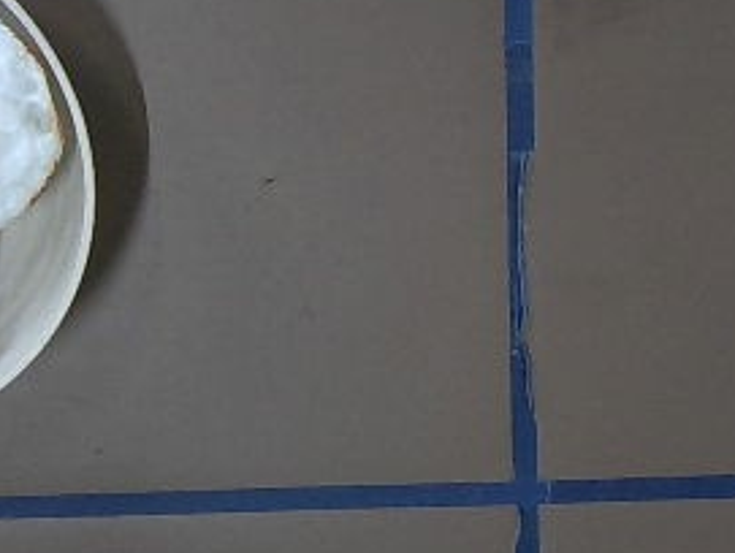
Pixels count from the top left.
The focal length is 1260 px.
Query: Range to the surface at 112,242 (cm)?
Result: Around 48 centimeters
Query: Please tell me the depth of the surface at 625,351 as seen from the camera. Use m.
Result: Around 0.48 meters
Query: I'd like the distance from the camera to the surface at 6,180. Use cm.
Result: Around 44 centimeters
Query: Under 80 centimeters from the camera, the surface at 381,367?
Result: Yes
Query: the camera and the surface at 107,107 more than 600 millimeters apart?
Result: No
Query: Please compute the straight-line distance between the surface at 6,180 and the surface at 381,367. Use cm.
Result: Around 15 centimeters
